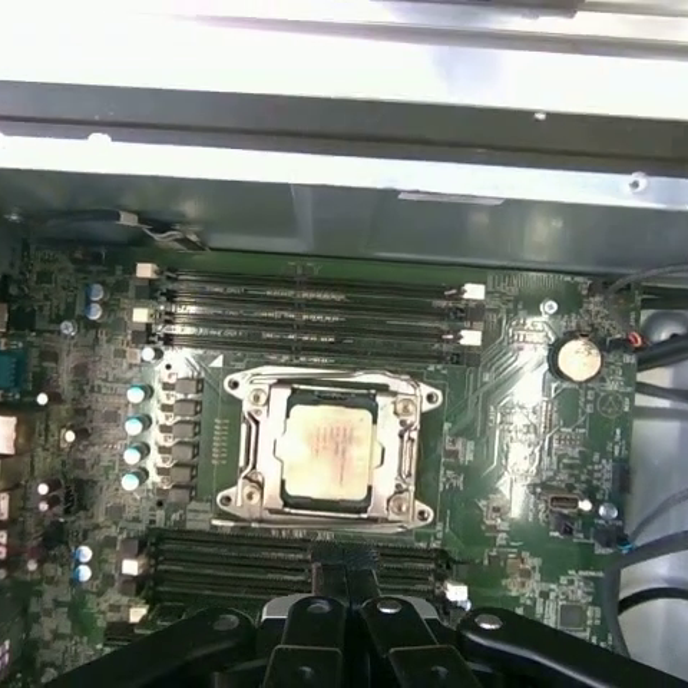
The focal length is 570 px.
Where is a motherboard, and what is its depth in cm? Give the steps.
Position in the image: (232, 416)
Opposite edges: (21, 464), (628, 481)
Size in pixels = √((628 − 21)² + (481 − 464)²) = 607 px
Real size ≈ 29.1 cm
Distance from the camera = focal length × real size / size in pixels = 570 × 29.1 / 607 = 27.3 cm
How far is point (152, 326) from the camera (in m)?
0.263
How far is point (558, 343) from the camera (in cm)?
27.0
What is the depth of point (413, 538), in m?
0.273
